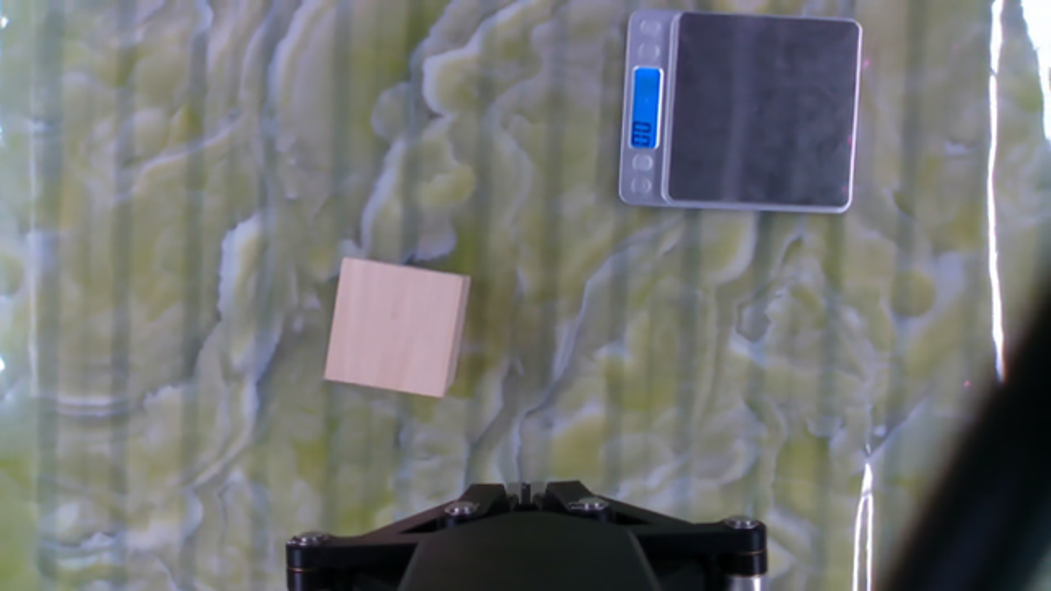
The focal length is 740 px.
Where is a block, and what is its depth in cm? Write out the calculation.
Position in the image: (396, 327)
Opposite edges: (334, 317), (460, 338)
Span in pixels = sqrt((460 - 334)**2 + (338 - 317)**2) = 128 px
Actual span ~ 6.2 cm
Depth = focal length * actual span / span in pixels = 740 * 6.2 / 128 = 35.8 cm
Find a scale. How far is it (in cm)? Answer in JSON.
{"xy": [741, 110], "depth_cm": 40.5}
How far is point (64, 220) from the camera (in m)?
0.42
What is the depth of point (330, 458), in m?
0.42
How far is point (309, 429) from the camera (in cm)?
42.4
